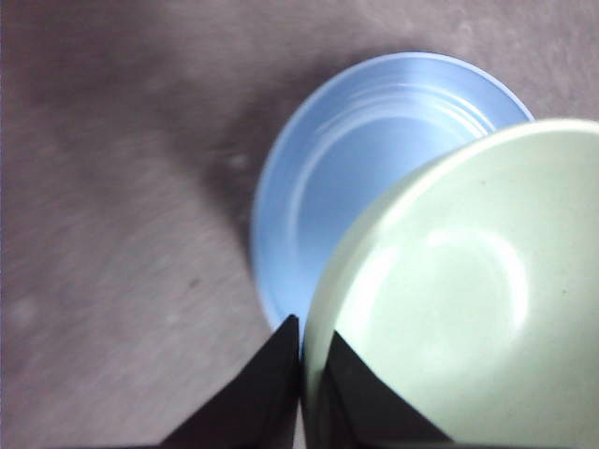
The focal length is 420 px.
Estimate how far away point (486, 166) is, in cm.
13.6
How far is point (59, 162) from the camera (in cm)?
21.3
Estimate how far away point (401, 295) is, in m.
0.155
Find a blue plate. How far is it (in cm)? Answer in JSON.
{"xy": [374, 159], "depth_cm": 25.4}
